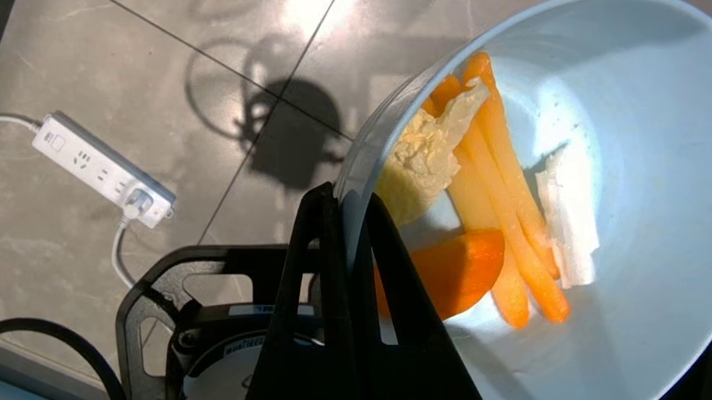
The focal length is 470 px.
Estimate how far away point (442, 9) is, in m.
0.649
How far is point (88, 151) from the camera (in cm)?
67.3
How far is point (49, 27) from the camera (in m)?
0.640
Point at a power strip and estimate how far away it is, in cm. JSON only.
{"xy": [65, 142], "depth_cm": 66.6}
